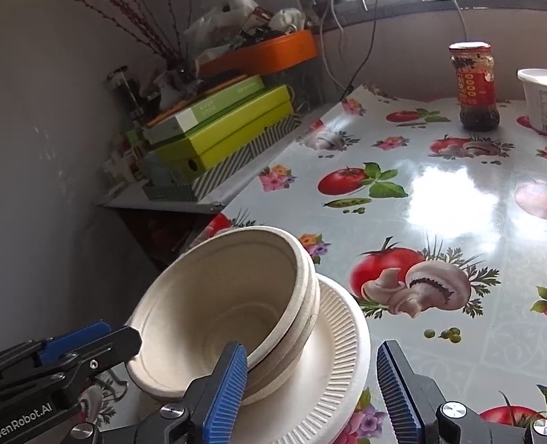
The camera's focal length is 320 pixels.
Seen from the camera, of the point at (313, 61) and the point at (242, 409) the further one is the point at (313, 61).
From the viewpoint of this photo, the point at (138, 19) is 80.1 cm away.
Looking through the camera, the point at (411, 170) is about 36.0 cm away.
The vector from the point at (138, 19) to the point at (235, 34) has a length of 39.3 cm.
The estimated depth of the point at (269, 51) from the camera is 63.4 cm.
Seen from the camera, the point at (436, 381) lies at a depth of 15.4 cm.
